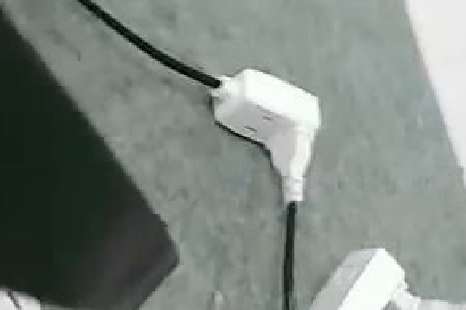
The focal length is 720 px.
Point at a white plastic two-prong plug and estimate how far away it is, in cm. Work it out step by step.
Position in the image: (256, 104)
Edge pixels: (237, 74), (310, 161)
Apparent size = √((310 - 237)² + (161 - 74)²) = 114 px
True size ≈ 5.7 cm
Depth = focal length · true size / apparent size = 720 · 5.7 / 114 = 36.0 cm
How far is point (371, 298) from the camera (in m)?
0.35
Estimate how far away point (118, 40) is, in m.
0.33
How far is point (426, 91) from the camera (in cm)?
48.9
